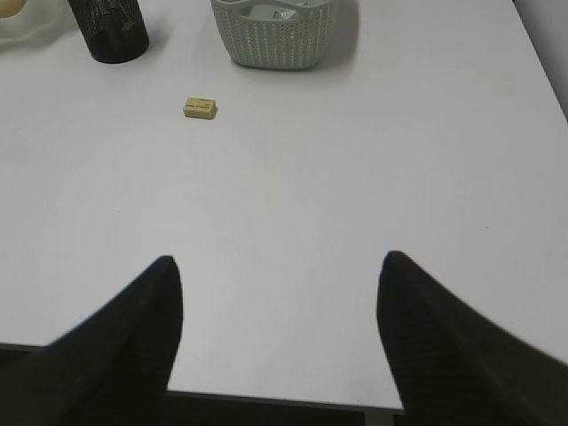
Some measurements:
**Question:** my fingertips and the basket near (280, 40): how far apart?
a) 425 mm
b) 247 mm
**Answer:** a) 425 mm

